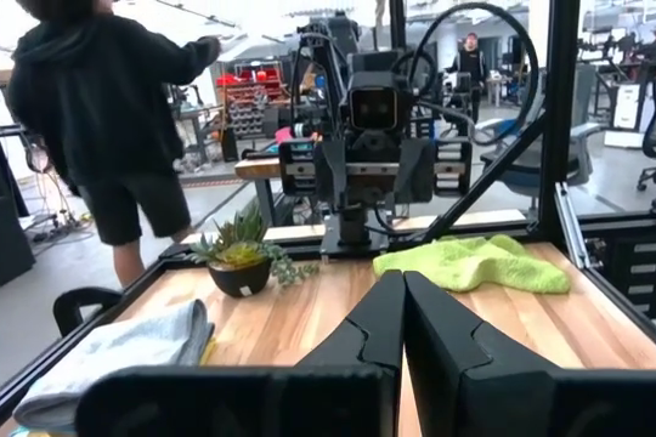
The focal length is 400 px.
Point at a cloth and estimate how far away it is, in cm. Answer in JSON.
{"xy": [160, 340], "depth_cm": 45.8}
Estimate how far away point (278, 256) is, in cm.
67.2
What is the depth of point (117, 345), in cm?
45.9
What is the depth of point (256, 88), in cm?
437.0
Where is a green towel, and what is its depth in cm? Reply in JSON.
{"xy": [461, 262], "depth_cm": 64.8}
